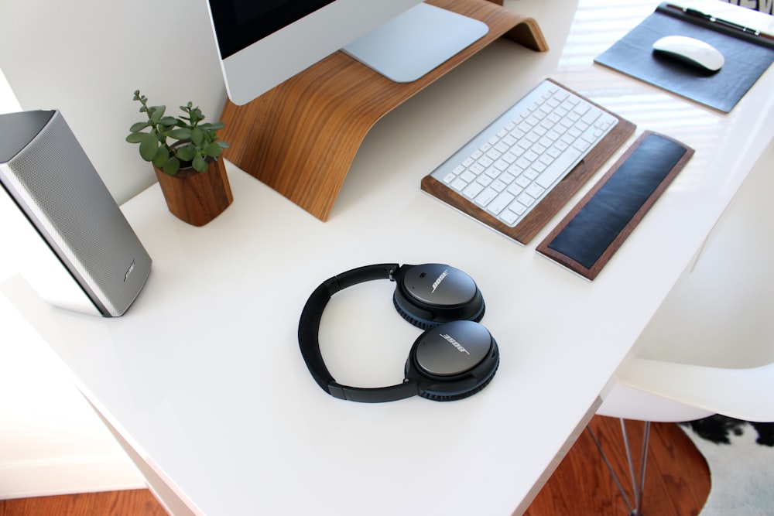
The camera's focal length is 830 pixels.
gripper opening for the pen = 0.9 centimetres.
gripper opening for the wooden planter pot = 8.0 centimetres.
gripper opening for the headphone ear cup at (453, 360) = 7.6 centimetres.
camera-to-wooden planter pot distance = 95.4 centimetres.
